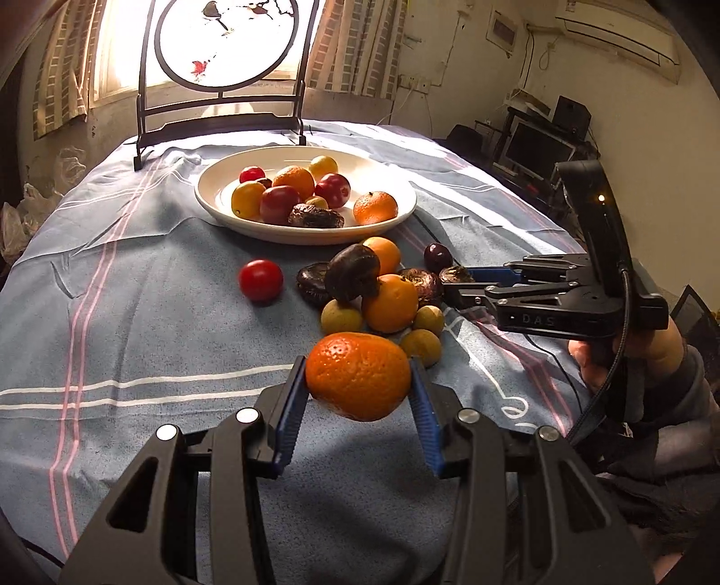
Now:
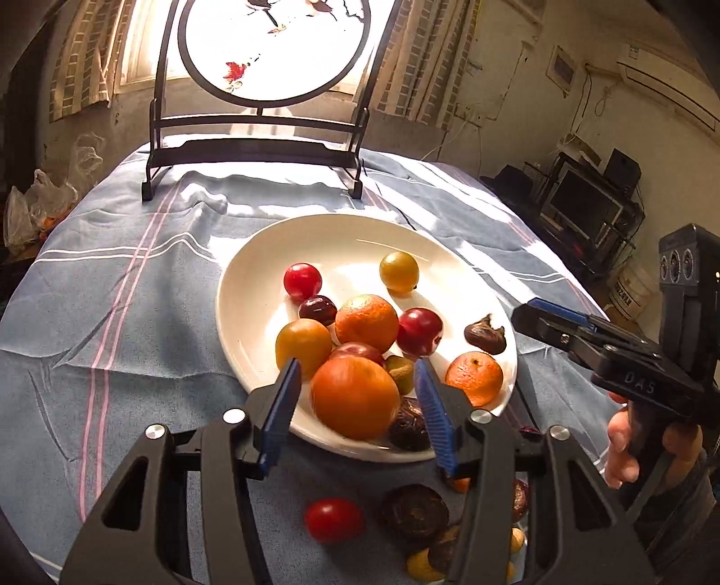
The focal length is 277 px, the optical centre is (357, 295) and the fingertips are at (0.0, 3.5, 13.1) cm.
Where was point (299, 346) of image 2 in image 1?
[245, 194]
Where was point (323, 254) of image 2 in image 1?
[269, 170]
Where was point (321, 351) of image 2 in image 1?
[258, 194]
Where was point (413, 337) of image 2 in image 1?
[326, 189]
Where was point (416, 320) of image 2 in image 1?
[327, 179]
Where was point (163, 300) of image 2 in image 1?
[158, 202]
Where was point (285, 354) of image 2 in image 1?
[236, 198]
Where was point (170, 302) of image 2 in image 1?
[162, 202]
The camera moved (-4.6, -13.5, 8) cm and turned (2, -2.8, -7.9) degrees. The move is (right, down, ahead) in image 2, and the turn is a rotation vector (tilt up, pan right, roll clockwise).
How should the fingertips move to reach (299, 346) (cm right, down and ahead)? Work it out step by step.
Same point in image 1: (245, 194)
Lens distortion: too large to triangulate
Depth by eye ≈ 16.4 cm
Right of the camera = (x - centre x) * depth / focal length = (299 - 357) * 16.4 / 277 = -3.4 cm
Down from the camera = (y - centre y) * depth / focal length = (346 - 295) * 16.4 / 277 = 3.0 cm
Offset = (right, down, depth) - fingertips = (-3.4, 3.0, 16.4) - (0.0, 3.5, 13.1) = (-3.4, -0.5, 3.3) cm
Between the fingers? no
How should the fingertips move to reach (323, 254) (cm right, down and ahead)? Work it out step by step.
Same point in image 1: (269, 170)
Lens distortion: too large to triangulate
Depth by eye ≈ 27.8 cm
Right of the camera = (x - centre x) * depth / focal length = (323 - 357) * 27.8 / 277 = -3.4 cm
Down from the camera = (y - centre y) * depth / focal length = (254 - 295) * 27.8 / 277 = -4.1 cm
Offset = (right, down, depth) - fingertips = (-3.4, -4.1, 27.8) - (0.0, 3.5, 13.1) = (-3.4, -7.6, 14.7) cm
Between the fingers? no
